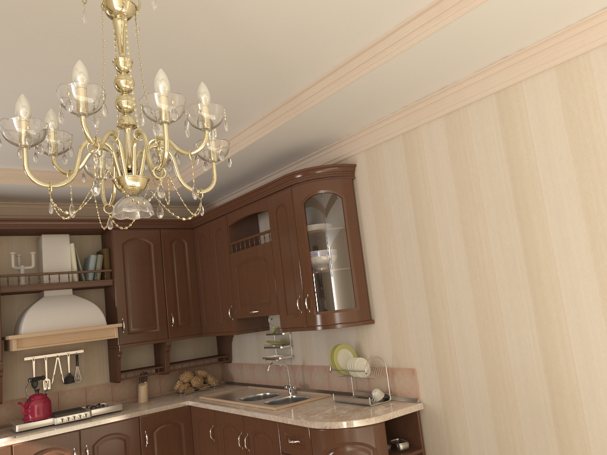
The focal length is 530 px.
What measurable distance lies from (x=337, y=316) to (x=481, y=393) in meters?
0.94

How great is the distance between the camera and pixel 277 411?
320 cm

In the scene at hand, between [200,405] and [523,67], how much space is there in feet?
10.1

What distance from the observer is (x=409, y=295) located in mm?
3049

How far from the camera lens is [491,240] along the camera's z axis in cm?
262

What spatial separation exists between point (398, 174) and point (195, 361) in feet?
8.28

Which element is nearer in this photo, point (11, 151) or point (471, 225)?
point (471, 225)

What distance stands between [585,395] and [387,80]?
5.55 ft

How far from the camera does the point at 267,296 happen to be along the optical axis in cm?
370

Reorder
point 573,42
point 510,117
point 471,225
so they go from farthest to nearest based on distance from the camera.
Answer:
point 471,225 → point 510,117 → point 573,42

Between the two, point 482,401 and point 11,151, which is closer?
point 482,401

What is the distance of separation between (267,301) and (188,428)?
1.20 meters

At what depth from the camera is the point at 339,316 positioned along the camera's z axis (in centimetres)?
322

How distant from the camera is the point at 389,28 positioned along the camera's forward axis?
7.58 feet

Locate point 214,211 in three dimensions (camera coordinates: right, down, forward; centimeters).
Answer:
(-73, -13, 428)

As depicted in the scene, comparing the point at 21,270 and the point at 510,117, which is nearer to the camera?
the point at 510,117

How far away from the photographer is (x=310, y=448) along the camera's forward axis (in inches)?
111

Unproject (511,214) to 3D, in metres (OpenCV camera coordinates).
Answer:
(1.00, -0.06, 2.53)

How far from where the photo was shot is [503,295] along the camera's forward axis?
2.57 metres

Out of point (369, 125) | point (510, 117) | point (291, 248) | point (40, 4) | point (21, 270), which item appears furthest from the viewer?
point (21, 270)

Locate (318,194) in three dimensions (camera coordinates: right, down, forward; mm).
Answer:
(93, -214, 3357)

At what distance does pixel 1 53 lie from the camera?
2.14 meters

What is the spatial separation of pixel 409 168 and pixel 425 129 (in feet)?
0.79
